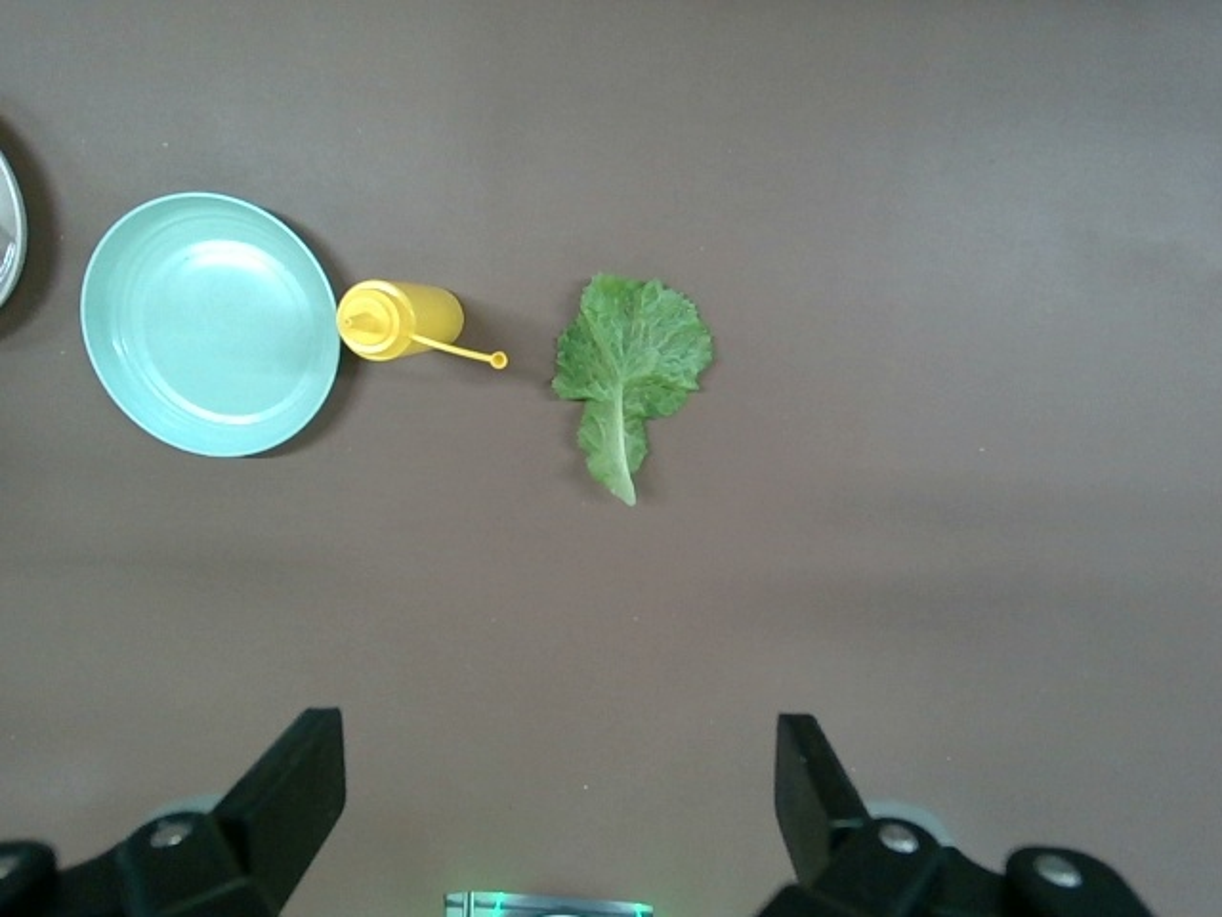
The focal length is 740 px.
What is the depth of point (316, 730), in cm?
13.7
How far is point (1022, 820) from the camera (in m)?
0.662
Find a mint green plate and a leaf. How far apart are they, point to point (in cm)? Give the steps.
Mint green plate: at (210, 333), depth ≈ 57.8 cm
Leaf: at (634, 352), depth ≈ 56.5 cm
Difference across the image ≈ 33.4 cm
Depth difference = 57.8 - 56.5 = 1.3 cm
Distance = √(difference across the image² + depth difference²) = √(33.4² + 1.3²) = 33.4 cm
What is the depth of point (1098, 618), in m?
0.621
